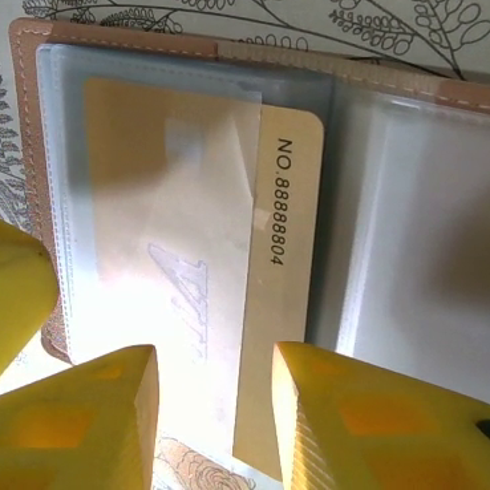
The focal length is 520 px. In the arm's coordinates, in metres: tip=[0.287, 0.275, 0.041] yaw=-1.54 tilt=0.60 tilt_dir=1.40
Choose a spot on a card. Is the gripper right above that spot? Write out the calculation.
Card: at (214, 383)
Where the gripper would land: (257, 325)
Offset right in the picture ~ -0.012 m
Offset up in the picture ~ -0.021 m
Picture right, in the arm's axes = (cos(yaw), sin(yaw)) = (cos(-1.54), sin(-1.54)) = (0.031, -1.000)
Picture up, in the arm's axes = (-sin(yaw), cos(yaw)) = (1.000, 0.031)
Move = offset right * picture right + offset up * picture up = -0.012 * (0.031, -1.000) + (-0.021) * (1.000, 0.031) = (-0.021, 0.011) m
Goal = tip + move = (0.287, 0.275) + (-0.021, 0.011) = (0.266, 0.286) m
Length of the move = sqrt((-0.021)**2 + 0.011**2) = 0.024 m
Lined up (within 0.02 m)? 0.024 >= 0.02, so no
